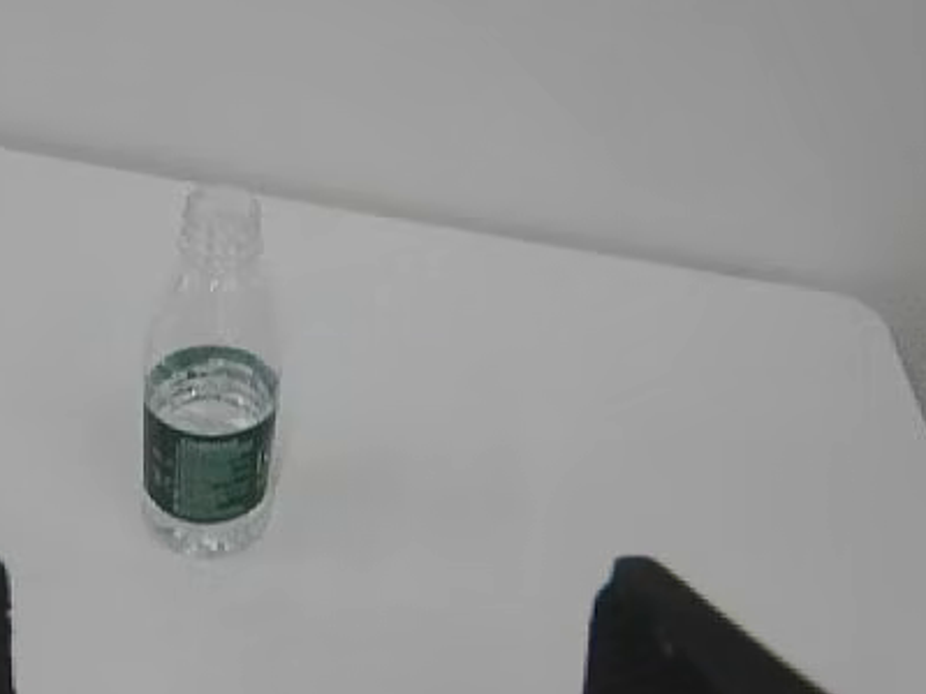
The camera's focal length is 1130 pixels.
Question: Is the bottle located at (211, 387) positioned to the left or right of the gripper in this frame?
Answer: Left

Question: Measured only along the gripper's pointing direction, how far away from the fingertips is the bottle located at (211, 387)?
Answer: Around 31.6cm

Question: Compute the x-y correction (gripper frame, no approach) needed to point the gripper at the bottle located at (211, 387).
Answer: Left by 2.8cm, down by 12.7cm

